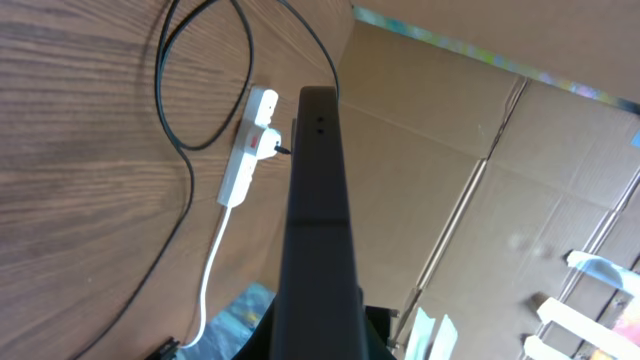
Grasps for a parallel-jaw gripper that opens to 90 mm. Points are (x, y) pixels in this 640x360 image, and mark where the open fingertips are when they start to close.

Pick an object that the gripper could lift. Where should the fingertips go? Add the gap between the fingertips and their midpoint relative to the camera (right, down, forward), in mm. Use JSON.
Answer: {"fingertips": [[173, 165], [188, 151]], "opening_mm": 28, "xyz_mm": [-177, -28, 410]}

